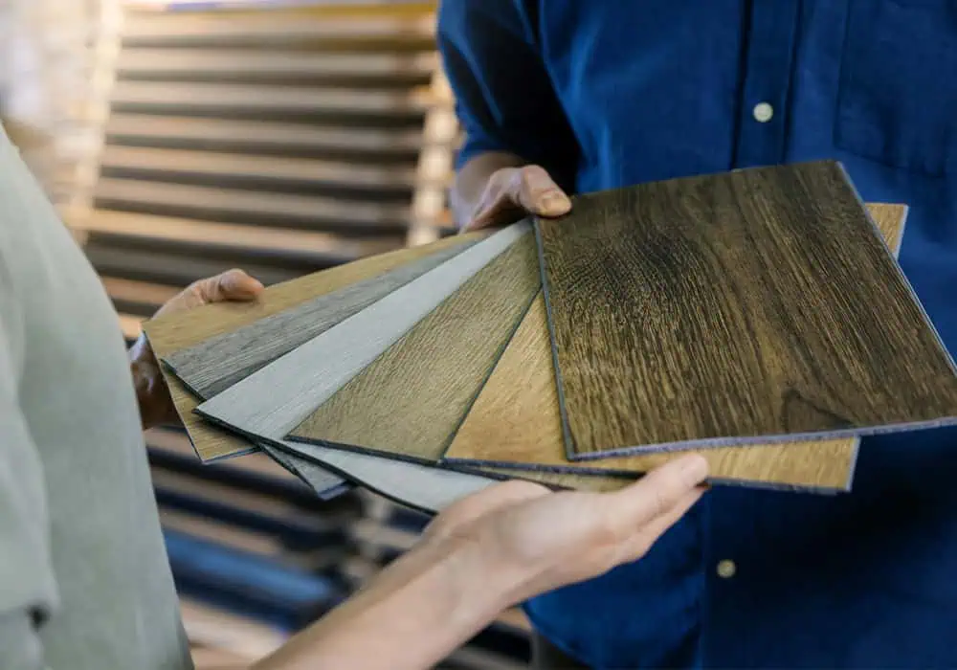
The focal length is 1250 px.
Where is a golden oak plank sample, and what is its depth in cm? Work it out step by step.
Pixel: (537, 422)
Edges: (464, 422), (855, 437)
Size in pixels = sqrt((855 - 464)^2 + (437 - 422)^2) = 391 px
Real size: about 20.4 cm
Depth = focal length * real size / size in pixels = 1250 * 20.4 / 391 = 65.2 cm
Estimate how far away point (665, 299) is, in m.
0.74
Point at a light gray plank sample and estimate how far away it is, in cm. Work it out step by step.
Pixel: (343, 363)
Edges: (279, 446), (529, 228)
Size in pixels = sqrt((529 - 279)^2 + (446 - 228)^2) = 332 px
Real size: about 19.4 cm
Depth = focal length * real size / size in pixels = 1250 * 19.4 / 332 = 73.0 cm
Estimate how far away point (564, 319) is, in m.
0.74
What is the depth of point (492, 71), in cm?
103.0
